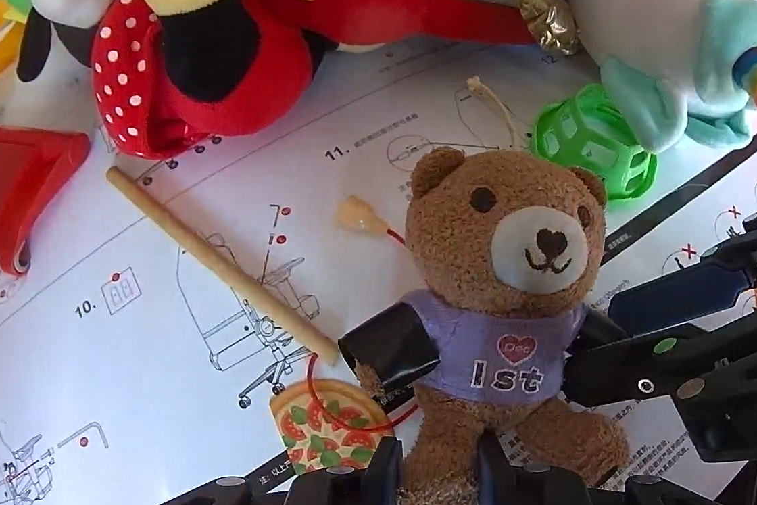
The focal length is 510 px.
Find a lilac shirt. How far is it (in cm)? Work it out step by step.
Location: (501, 361)
Edge pixels: (486, 402), (494, 316)
Size in pixels = sqrt((494 - 486)^2 + (402 - 316)^2) = 86 px
True size: about 2.4 cm
Distance = focal length * true size / size in pixels = 510 * 2.4 / 86 = 14.2 cm
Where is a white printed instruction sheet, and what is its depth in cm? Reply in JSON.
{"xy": [43, 407], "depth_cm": 16.5}
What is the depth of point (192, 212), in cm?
20.0
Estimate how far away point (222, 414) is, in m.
0.175
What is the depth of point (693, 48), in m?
0.169
